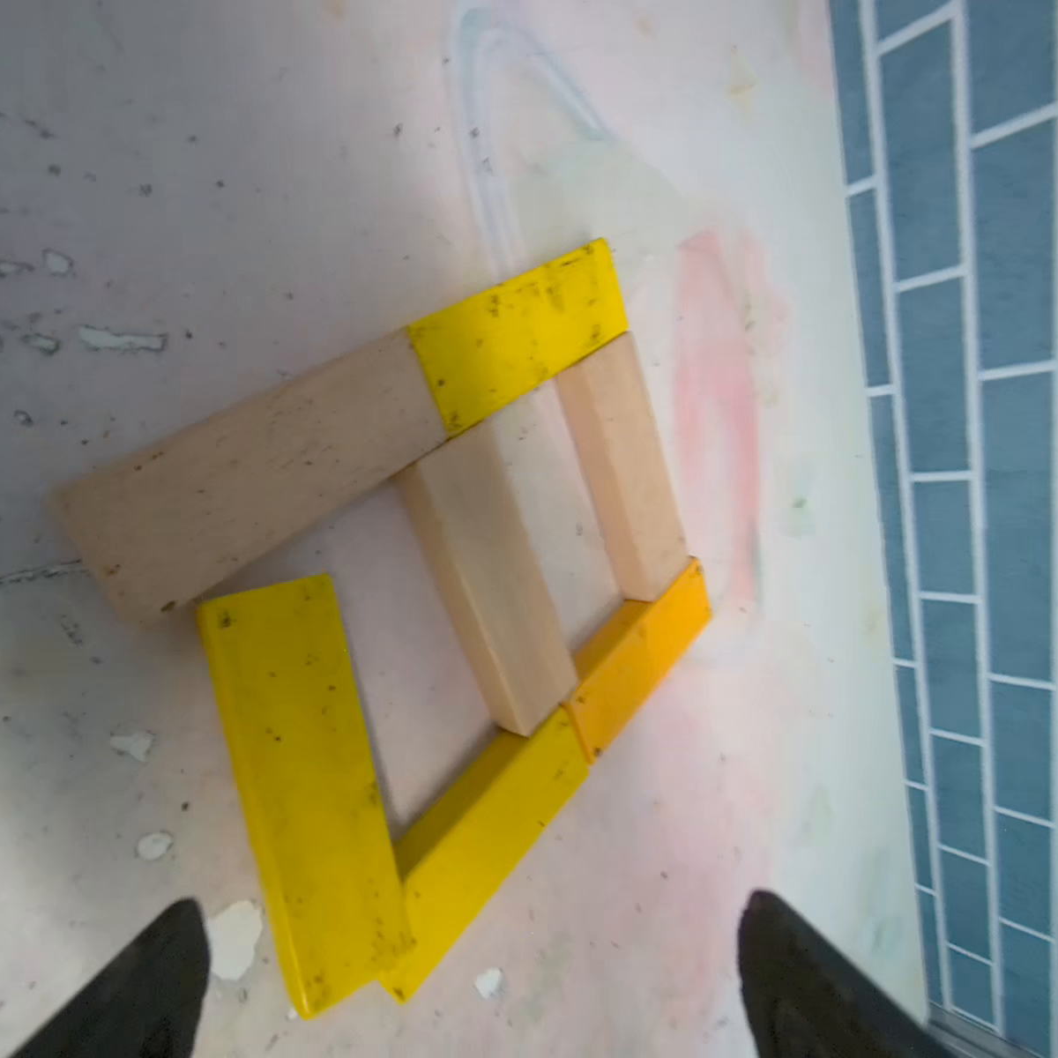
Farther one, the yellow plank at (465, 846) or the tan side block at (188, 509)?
The yellow plank
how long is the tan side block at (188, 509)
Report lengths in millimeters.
About 88 millimeters
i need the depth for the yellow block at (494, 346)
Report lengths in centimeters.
About 17.4 centimeters
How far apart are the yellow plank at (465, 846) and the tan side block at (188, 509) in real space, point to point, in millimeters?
About 118 millimeters
